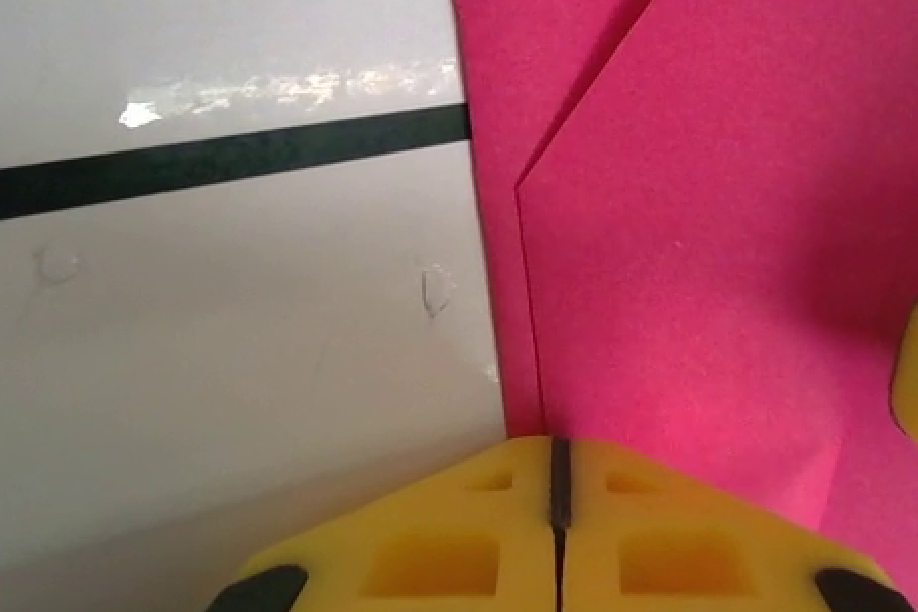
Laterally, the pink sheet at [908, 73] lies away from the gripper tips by 5.2 centimetres right.
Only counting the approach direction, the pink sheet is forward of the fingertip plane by 4.4 centimetres.
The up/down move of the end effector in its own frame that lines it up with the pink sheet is 3.5 centimetres up.
